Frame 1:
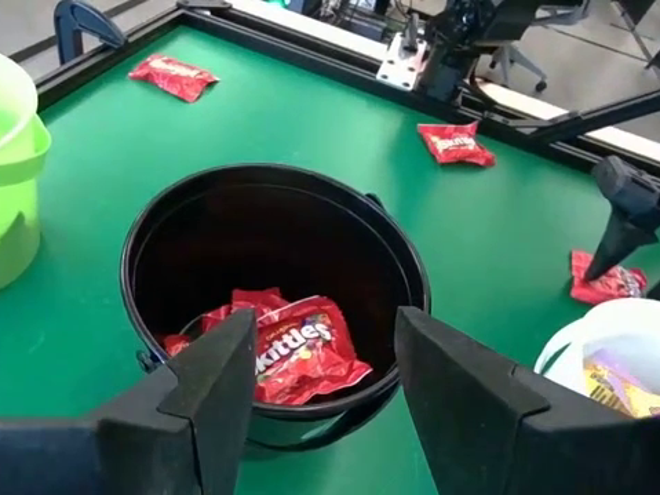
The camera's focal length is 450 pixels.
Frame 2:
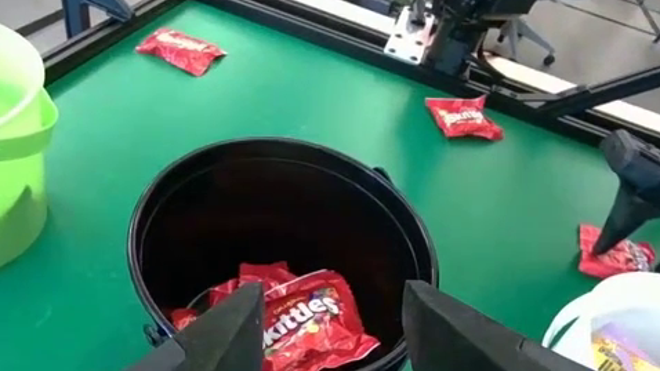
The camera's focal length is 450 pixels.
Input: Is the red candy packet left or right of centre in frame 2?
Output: Left.
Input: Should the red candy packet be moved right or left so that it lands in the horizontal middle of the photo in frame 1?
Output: Right.
